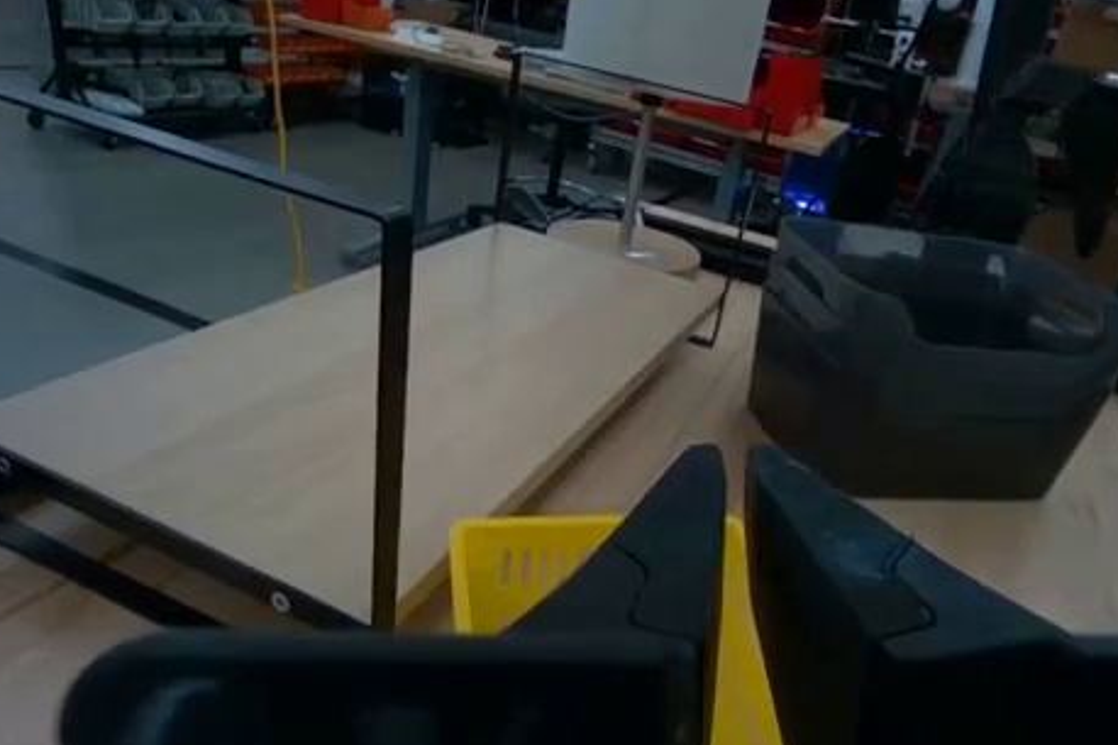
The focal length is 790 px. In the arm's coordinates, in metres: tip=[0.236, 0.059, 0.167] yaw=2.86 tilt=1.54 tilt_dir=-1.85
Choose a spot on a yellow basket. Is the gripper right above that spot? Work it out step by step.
Yellow basket: at (523, 567)
Where the gripper would land: below the image
Offset right in the image ≈ -0.040 m
Offset up in the image ≈ 0.149 m
Image right, in the arm's axes = (cos(yaw), sin(yaw)) = (cos(2.86), sin(2.86)) = (-0.961, 0.278)
Image up, in the arm's axes = (-sin(yaw), cos(yaw)) = (-0.278, -0.961)
Move = offset right × image right + offset up × image up = -0.040 × (-0.961, 0.278) + 0.149 × (-0.278, -0.961) = (-0.003, -0.154) m
Goal = tip + move = (0.236, 0.059) + (-0.003, -0.154) = (0.233, -0.095) m
Length of the move = √((-0.003)² + (-0.154)²) = 0.154 m
Lined up (within 0.02 m)? 0.154 ≥ 0.02, so no
